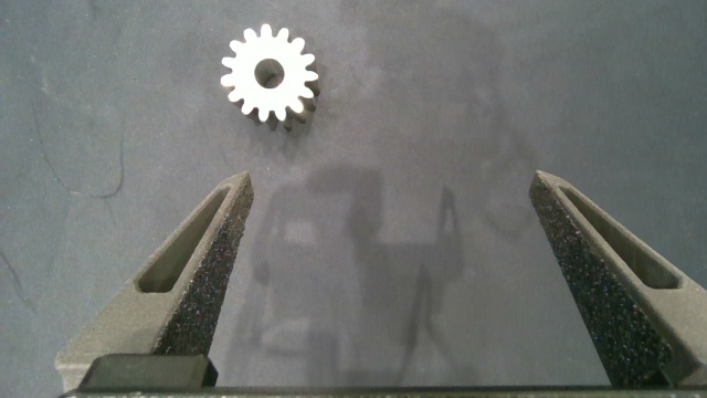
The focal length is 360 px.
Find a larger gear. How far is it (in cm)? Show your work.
Pixel: (268, 77)
Endpoints: (223, 65), (316, 83)
Apparent size = √((316 - 223)² + (83 - 65)²) = 95 px
True size ≈ 5.0 cm
Depth = focal length × true size / apparent size = 360 × 5.0 / 95 = 18.9 cm
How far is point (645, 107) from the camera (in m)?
0.239
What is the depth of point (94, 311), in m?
0.218
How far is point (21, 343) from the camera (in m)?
0.216
